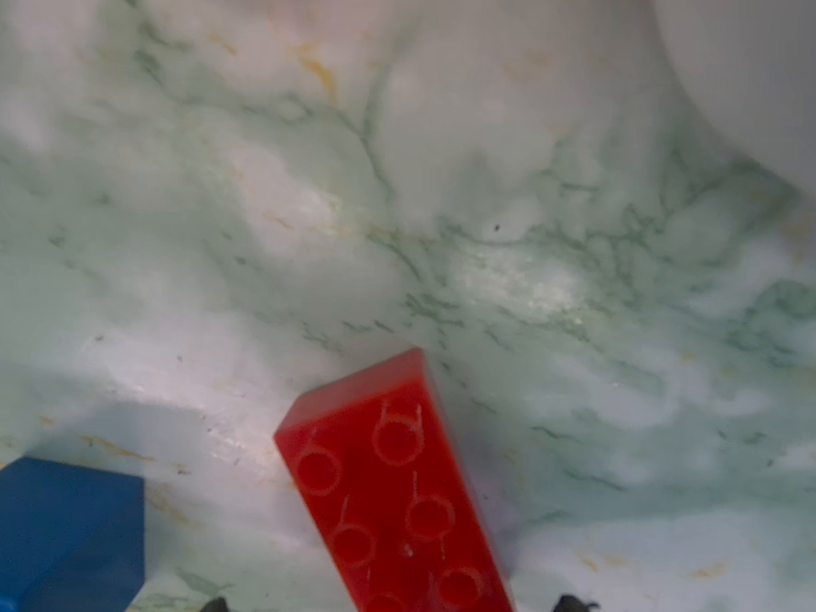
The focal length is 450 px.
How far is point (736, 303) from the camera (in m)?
0.094
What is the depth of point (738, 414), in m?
0.101
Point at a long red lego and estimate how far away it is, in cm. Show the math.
Position in the image: (364, 446)
Endpoints: (330, 552), (473, 502)
Size in the image = sqrt((473 - 330)^2 + (552 - 502)^2) = 151 px
True size ≈ 3.0 cm
Depth = focal length * true size / size in the image = 450 * 3.0 / 151 = 8.9 cm
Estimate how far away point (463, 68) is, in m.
0.084
